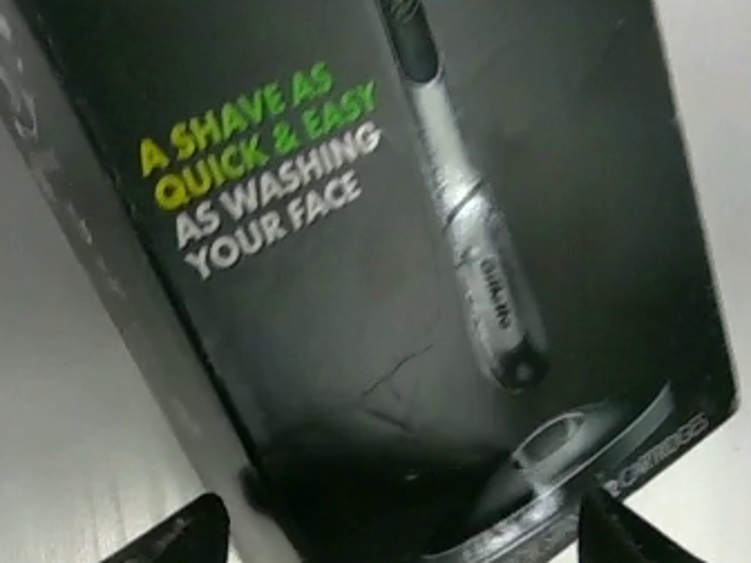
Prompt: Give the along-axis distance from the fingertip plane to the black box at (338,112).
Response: 2.7 cm

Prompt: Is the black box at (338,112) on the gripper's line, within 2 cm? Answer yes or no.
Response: no

